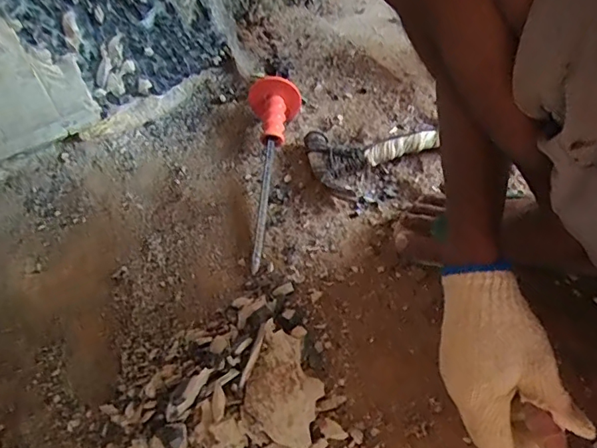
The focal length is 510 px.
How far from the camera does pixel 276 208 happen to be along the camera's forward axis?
0.676 m

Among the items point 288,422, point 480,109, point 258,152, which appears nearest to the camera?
point 480,109

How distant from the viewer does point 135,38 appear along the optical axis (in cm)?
96.8

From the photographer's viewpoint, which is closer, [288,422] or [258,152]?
[288,422]

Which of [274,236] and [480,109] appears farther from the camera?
[274,236]

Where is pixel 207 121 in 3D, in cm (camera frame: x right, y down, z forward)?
(-13.1, -14.8, 73.0)

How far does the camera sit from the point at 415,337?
1.854 ft

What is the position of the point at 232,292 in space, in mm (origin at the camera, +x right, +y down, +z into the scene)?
(-80, 82, 610)

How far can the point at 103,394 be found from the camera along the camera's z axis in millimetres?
545

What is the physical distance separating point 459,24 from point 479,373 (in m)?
0.262

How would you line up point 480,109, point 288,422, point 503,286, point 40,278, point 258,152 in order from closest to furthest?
point 480,109, point 503,286, point 288,422, point 40,278, point 258,152

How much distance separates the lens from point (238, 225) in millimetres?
662

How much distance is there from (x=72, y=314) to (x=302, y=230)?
0.976 feet

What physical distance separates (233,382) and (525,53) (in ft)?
1.361

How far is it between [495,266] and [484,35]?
205 millimetres

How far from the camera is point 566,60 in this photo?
23.5 centimetres

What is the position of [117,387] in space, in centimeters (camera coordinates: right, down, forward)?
(-19.7, 17.8, 54.9)

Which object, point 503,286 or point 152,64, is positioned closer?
point 503,286

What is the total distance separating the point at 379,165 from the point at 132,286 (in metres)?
0.358

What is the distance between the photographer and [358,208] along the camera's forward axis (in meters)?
0.676

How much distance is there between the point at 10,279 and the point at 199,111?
12.99 inches

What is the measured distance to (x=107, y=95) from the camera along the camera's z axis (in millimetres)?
1029

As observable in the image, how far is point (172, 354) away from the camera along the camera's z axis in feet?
1.824
